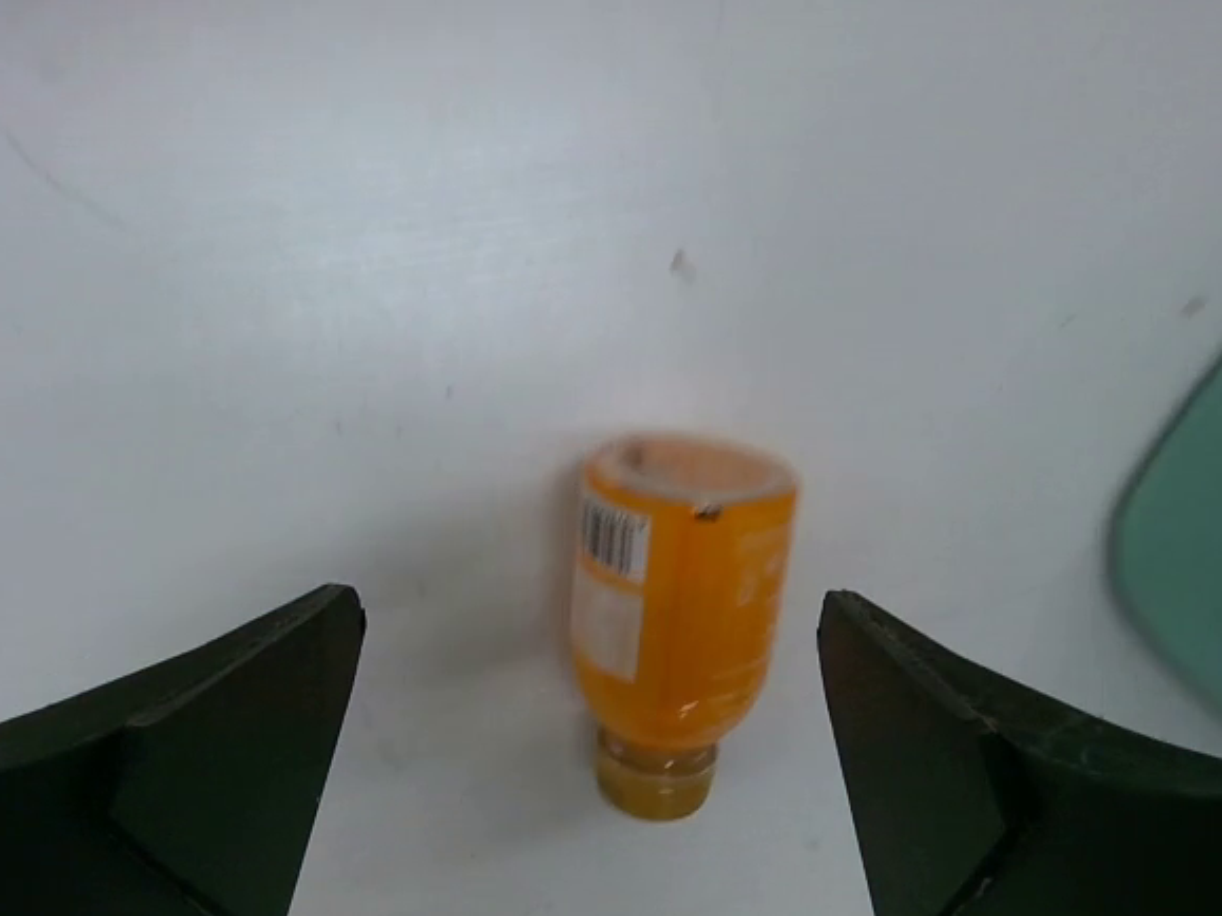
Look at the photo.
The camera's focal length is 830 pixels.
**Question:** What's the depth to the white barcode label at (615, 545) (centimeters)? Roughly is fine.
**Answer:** 23

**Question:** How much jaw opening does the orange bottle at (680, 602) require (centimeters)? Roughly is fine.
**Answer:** 6

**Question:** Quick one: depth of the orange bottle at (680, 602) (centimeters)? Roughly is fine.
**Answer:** 23

